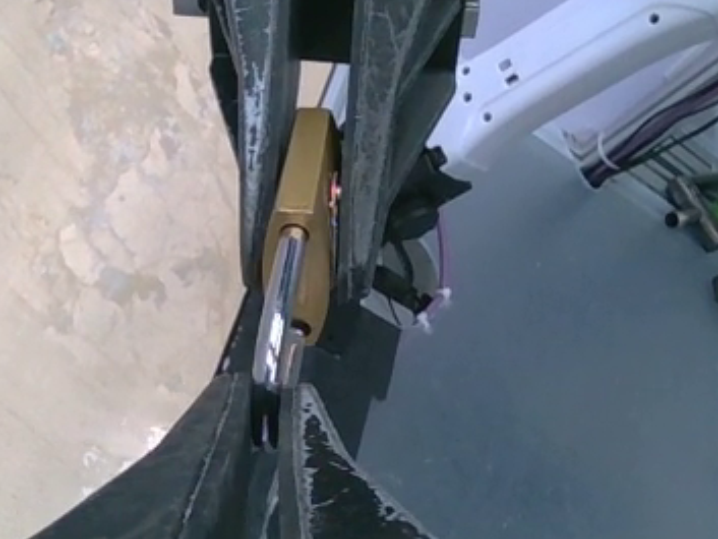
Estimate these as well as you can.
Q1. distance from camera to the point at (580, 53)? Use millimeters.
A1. 519 mm

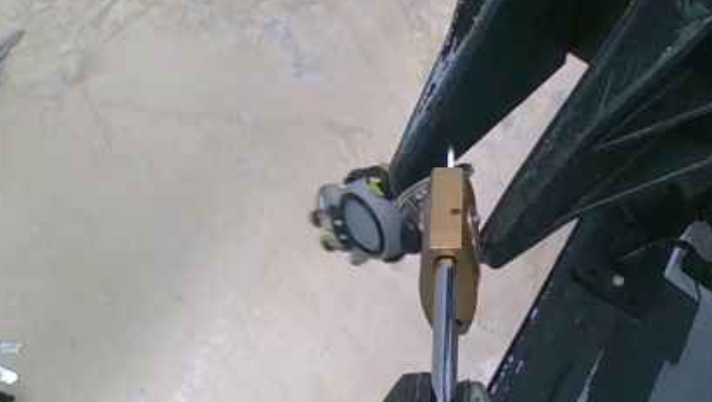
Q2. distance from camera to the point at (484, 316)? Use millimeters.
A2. 536 mm

